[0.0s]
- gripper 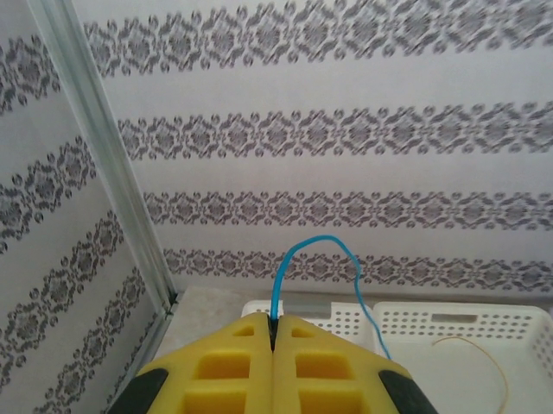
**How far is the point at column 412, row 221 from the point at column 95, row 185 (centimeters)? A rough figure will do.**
The distance is about 51cm.

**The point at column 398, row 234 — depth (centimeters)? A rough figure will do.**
Close to 57cm.

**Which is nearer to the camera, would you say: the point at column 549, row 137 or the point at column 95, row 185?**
The closer one is the point at column 549, row 137.

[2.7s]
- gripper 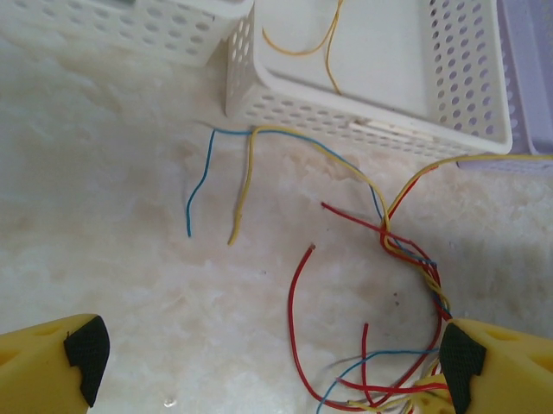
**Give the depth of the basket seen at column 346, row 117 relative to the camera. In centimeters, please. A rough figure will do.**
Close to 24cm.

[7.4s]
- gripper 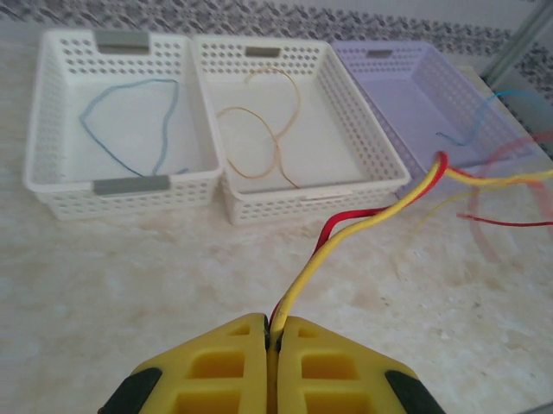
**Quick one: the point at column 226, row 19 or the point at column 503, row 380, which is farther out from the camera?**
I'd go with the point at column 226, row 19.

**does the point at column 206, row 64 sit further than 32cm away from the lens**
Yep.

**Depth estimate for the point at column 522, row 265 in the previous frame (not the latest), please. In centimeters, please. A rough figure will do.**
I'd say 42cm.

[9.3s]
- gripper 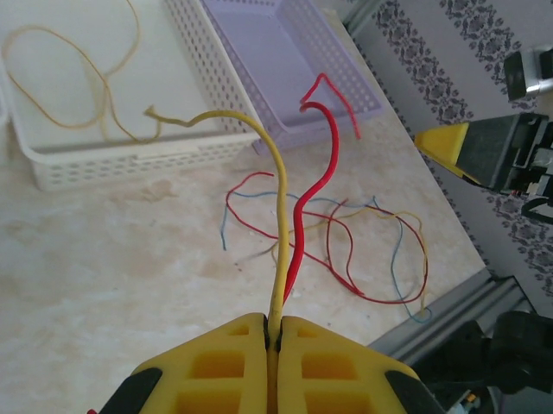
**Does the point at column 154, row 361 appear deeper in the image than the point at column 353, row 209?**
Nope.

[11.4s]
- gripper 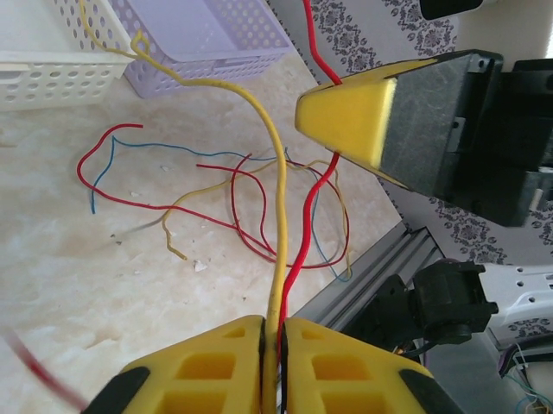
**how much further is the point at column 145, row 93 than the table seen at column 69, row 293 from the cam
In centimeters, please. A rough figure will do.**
Around 12cm, I think.

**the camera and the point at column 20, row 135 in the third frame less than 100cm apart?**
Yep.

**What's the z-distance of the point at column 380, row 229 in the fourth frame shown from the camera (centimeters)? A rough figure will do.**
I'd say 58cm.

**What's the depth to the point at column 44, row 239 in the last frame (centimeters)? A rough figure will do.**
About 27cm.

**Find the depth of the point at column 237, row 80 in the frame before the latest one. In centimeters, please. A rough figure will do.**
Roughly 44cm from the viewpoint.

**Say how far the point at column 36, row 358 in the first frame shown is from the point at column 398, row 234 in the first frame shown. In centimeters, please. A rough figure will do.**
Looks like 56cm.

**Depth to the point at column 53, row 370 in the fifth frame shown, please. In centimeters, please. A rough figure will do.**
24cm, roughly.

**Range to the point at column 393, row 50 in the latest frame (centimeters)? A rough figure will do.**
Its depth is about 67cm.

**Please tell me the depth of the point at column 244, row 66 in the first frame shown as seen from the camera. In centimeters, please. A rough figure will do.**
Estimated at 46cm.

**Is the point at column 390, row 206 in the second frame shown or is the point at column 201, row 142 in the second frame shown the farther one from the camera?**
The point at column 390, row 206 in the second frame shown, by depth.

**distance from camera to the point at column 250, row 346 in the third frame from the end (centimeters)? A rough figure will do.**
The camera is 7cm from the point at column 250, row 346 in the third frame from the end.

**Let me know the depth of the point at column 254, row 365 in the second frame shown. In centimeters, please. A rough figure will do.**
Maybe 25cm.

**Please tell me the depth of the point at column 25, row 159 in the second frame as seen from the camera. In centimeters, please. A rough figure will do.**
Approximately 21cm.

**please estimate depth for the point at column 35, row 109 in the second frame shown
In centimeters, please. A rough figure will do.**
Estimated at 22cm.

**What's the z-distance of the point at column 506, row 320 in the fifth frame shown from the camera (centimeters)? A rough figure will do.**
About 36cm from the camera.

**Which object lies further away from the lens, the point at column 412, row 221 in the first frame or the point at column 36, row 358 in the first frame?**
The point at column 412, row 221 in the first frame is further.

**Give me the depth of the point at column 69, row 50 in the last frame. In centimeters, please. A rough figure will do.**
Roughly 36cm.

